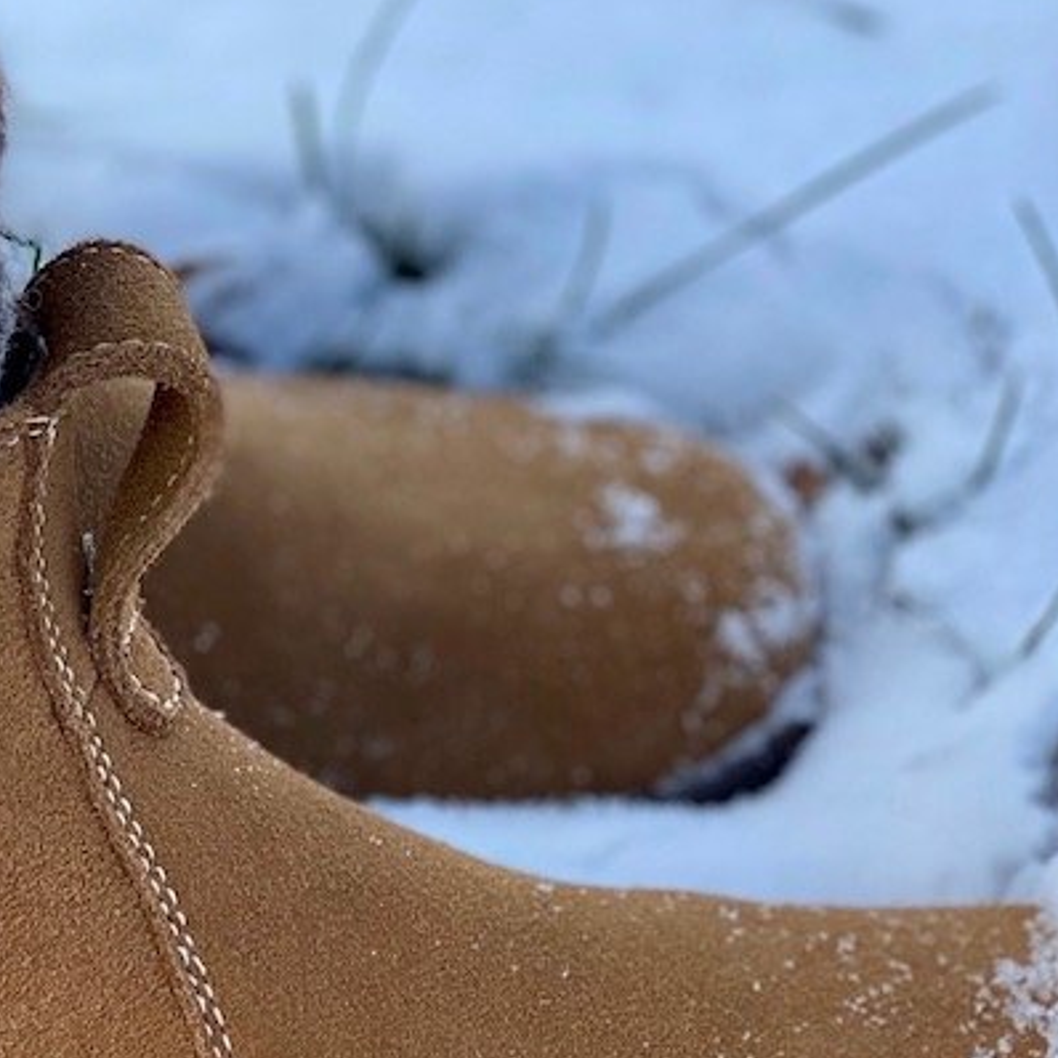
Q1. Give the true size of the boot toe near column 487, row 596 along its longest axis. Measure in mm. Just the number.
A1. 114

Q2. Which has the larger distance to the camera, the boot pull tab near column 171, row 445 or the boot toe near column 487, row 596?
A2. boot toe

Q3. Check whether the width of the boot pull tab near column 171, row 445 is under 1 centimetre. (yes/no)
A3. no

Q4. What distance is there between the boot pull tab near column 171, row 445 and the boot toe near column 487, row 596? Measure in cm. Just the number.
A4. 19.9

